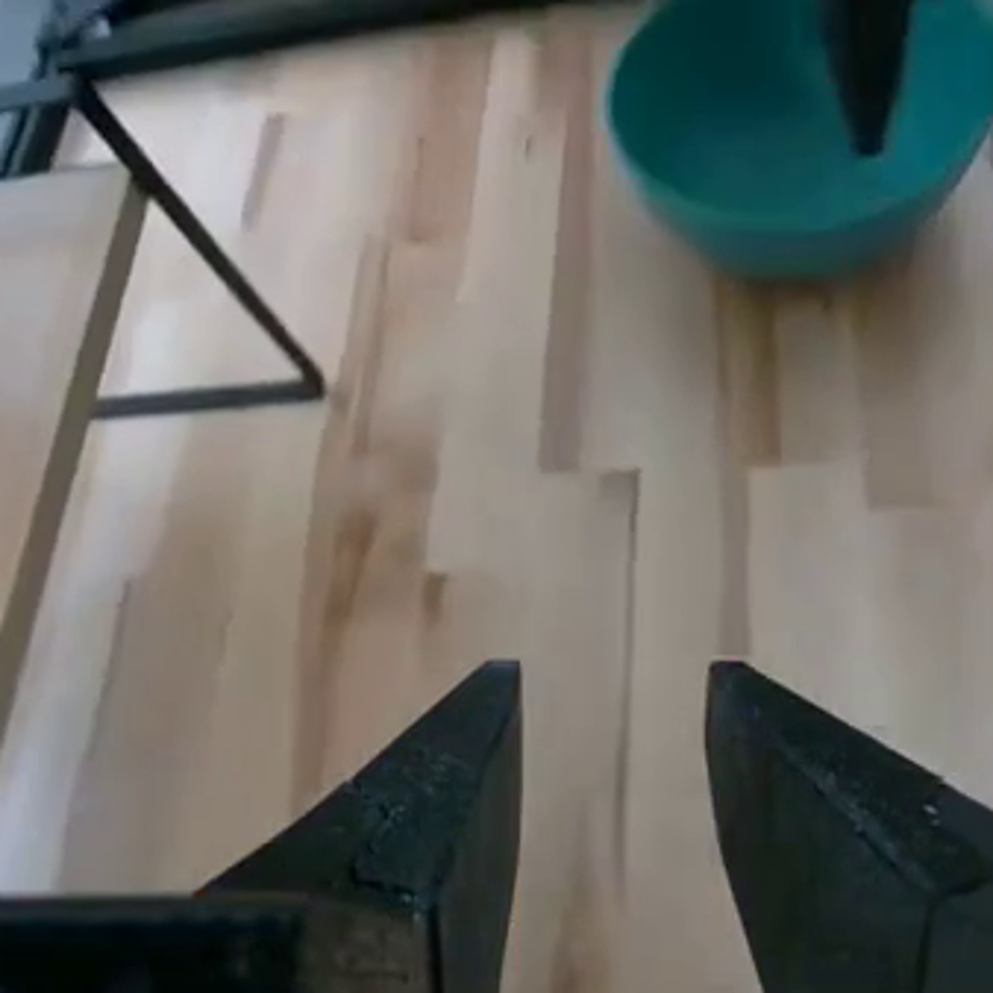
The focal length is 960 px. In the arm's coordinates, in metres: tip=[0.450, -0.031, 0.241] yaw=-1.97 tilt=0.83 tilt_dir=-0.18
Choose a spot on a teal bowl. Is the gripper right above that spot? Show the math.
Teal bowl: pixel (785, 130)
Going straight down, the gripper lands at: (734, 898)
Offset right in the picture ≈ 0.056 m
Offset up in the picture ≈ 0.321 m
Picture right, in the arm's axes = (cos(yaw), sin(yaw)) = (cos(-1.97), sin(-1.97)) = (-0.389, -0.921)
Picture up, in the arm's axes = (-sin(yaw), cos(yaw)) = (0.921, -0.389)
Move = offset right × picture right + offset up × picture up = 0.056 × (-0.389, -0.921) + 0.321 × (0.921, -0.389) = (0.274, -0.176) m
Goal = tip + move = (0.450, -0.031) + (0.274, -0.176) = (0.724, -0.207) m
Length of the move = √(0.274² + (-0.176)²) = 0.326 m
Lined up (within 0.02 m)? 0.326 ≥ 0.02, so no
